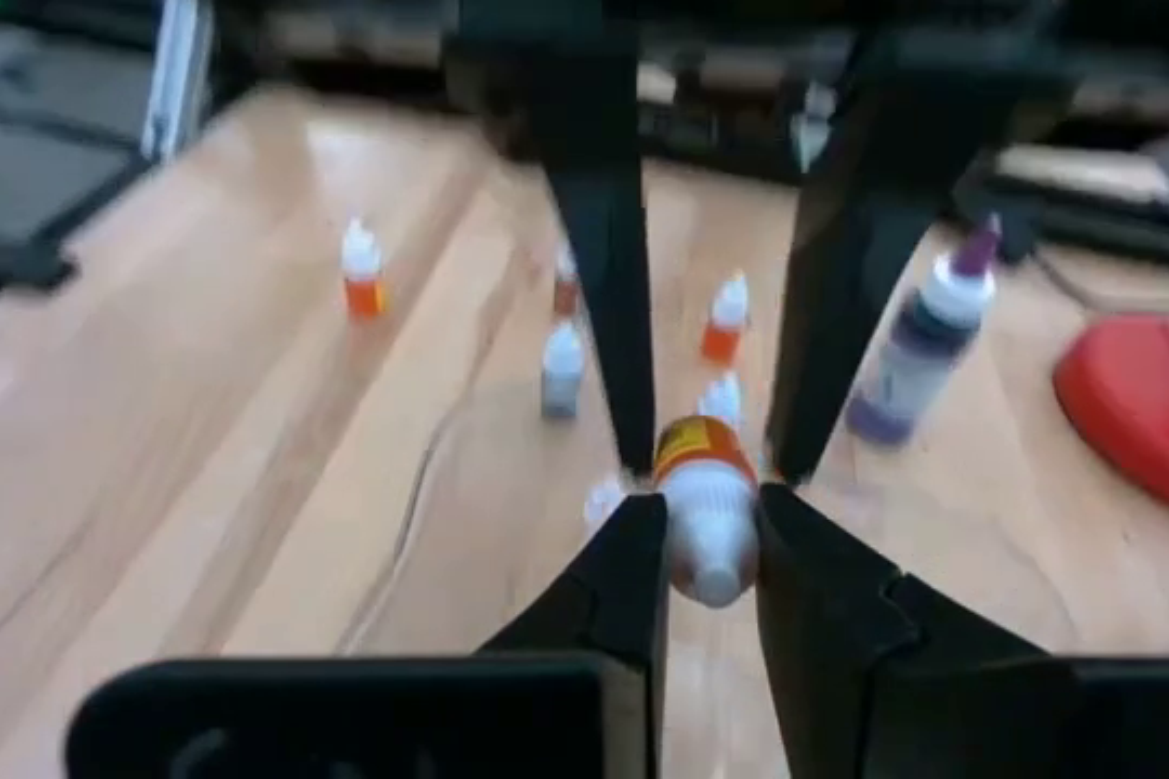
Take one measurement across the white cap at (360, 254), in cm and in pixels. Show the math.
Actual size ~ 2.9 cm
Edge pixels: (360, 221), (360, 278)
Size in pixels = 278 - 221 = 57 px
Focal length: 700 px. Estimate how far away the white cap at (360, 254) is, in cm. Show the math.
Depth = focal length * actual size / size in pixels = 700 * 2.9 / 57 = 35.6 cm
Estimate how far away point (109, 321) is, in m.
0.343
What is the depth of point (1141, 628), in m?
0.309
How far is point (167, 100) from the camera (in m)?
0.446
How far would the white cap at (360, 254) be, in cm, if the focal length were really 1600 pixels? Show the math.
Depth = focal length * actual size / size in pixels = 1600 * 2.9 / 57 = 81.4 cm
